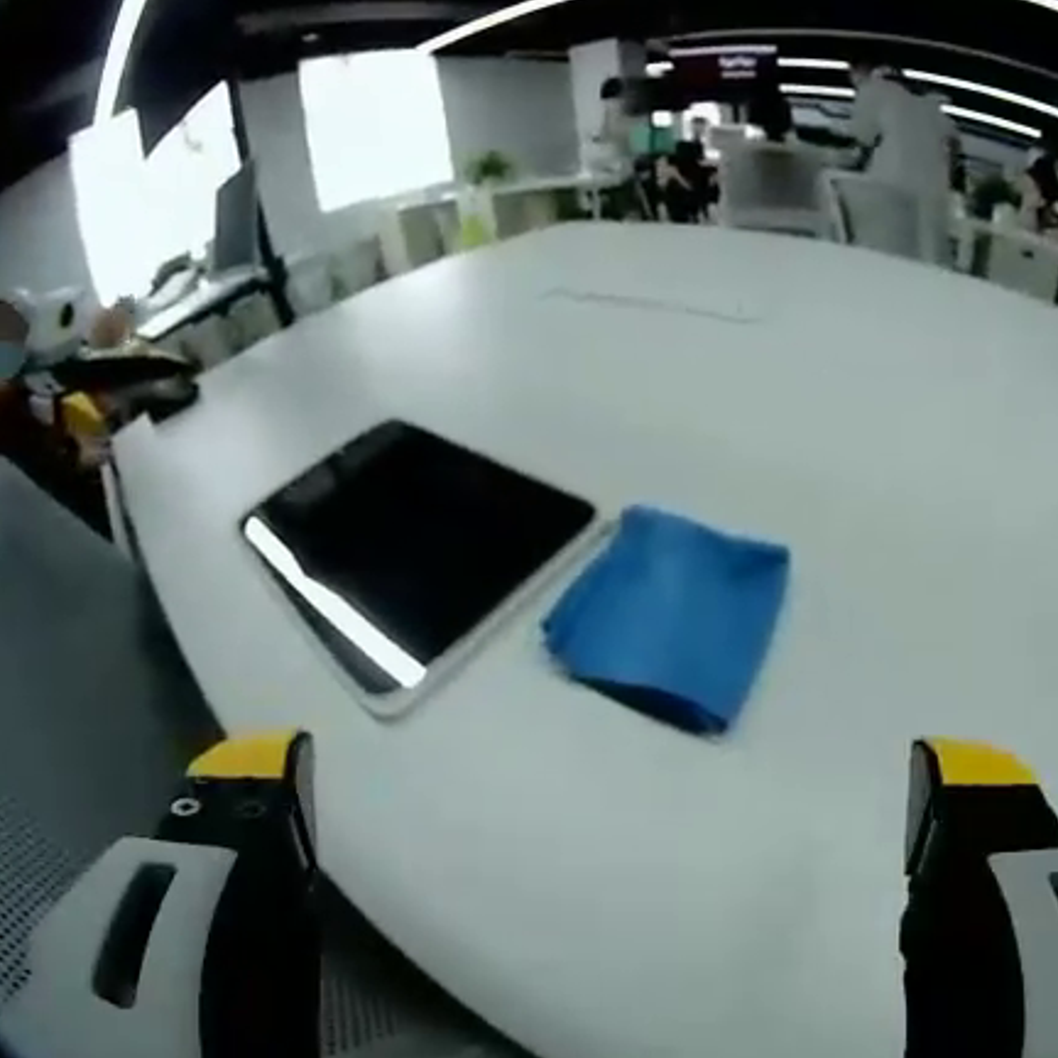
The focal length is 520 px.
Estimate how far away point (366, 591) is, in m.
0.254
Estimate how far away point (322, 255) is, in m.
3.824
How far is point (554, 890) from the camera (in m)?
0.142
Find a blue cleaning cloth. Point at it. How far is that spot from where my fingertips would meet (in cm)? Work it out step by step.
Where the fingertips would meet: at (626, 718), depth ≈ 12.8 cm
Blue cleaning cloth: at (667, 620), depth ≈ 20.7 cm
Ahead = object depth − fingertip depth = 20.7 − 12.8 = 7.9 cm
Right of the fingertips ≈ 2.3 cm
Down from the fingertips ≈ -0.9 cm
Total distance = √(ahead² + right² + down²) = √(7.9² + 2.3² + (-0.9)²) = 8.3 cm
